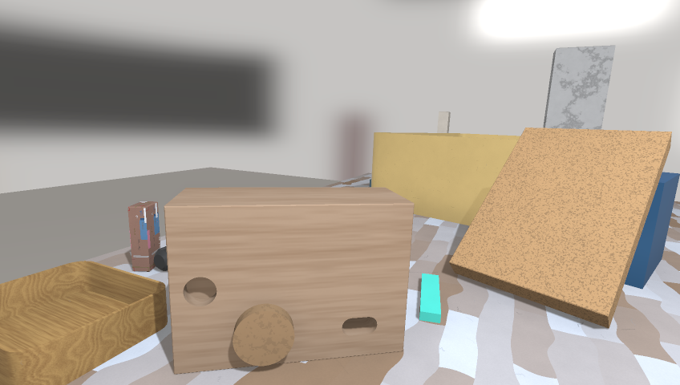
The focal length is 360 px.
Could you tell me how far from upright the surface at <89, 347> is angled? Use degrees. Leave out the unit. 0
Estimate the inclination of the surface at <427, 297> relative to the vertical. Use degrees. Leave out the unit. 90
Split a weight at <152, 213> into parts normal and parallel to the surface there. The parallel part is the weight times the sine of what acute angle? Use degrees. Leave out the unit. 90
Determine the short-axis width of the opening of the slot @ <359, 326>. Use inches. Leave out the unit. 0.4
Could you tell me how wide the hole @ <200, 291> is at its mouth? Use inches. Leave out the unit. 0.6
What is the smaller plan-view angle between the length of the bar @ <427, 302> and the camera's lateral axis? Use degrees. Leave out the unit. 76
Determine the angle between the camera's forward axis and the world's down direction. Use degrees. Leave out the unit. 79
